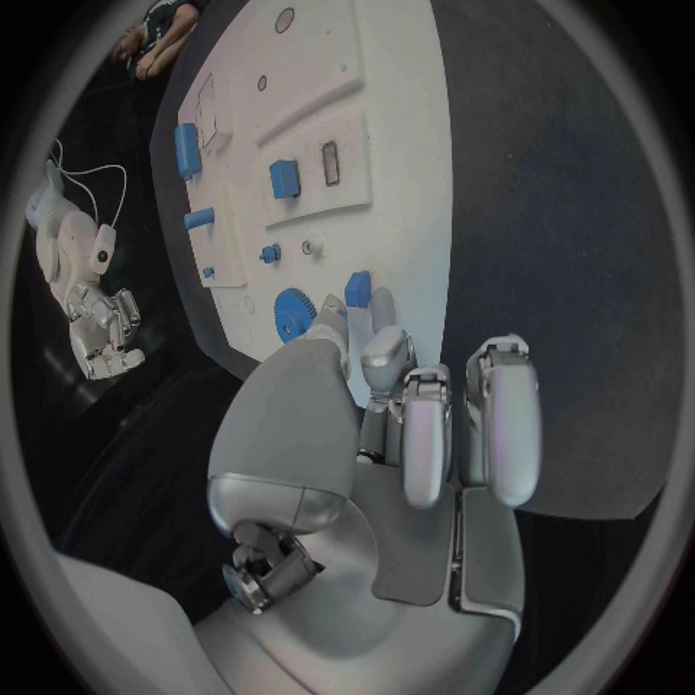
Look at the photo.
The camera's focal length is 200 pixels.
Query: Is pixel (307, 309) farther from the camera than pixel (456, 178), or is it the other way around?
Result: Pixel (307, 309).
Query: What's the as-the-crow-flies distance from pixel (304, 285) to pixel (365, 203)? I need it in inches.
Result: Approx. 4 in.
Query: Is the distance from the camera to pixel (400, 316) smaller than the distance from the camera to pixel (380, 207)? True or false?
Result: False.
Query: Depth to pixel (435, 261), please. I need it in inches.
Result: Approx. 5 in.
